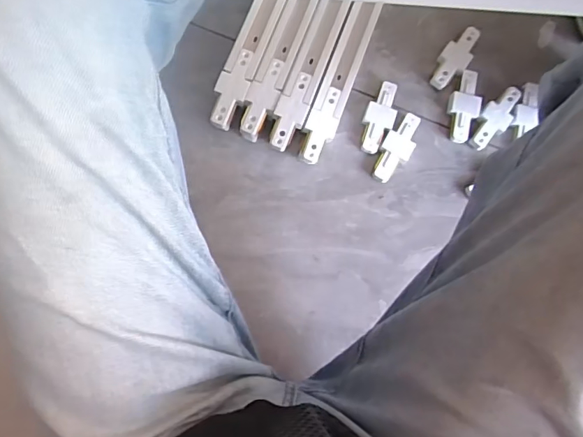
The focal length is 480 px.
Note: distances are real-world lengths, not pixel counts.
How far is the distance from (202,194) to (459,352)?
34.3 centimetres

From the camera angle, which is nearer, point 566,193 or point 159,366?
point 566,193

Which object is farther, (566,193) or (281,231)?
(281,231)

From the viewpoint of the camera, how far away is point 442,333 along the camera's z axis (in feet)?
1.05

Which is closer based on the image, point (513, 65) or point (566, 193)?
point (566, 193)

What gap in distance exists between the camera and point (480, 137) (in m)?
0.58

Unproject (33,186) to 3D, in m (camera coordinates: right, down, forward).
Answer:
(-0.126, -0.016, 0.231)

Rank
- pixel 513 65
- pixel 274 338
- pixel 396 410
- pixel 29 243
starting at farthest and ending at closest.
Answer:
1. pixel 513 65
2. pixel 274 338
3. pixel 396 410
4. pixel 29 243

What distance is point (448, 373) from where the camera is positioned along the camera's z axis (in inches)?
12.36

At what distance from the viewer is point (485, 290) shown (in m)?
0.30

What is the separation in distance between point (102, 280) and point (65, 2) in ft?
0.47

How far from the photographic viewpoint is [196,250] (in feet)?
1.02

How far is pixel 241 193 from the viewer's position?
1.807 feet

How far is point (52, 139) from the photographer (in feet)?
0.74

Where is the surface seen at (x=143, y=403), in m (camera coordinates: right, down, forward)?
(-0.095, 0.119, 0.304)

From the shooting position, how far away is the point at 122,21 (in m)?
0.25

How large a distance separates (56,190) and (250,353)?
22.6 cm

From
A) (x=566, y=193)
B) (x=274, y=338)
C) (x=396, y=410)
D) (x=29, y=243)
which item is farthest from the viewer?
(x=274, y=338)

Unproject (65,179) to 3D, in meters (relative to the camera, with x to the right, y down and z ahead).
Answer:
(-0.112, -0.020, 0.234)

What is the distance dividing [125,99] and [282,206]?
316mm

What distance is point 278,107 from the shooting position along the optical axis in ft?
1.72

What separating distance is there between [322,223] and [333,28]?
0.23m

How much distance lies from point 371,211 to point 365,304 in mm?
108
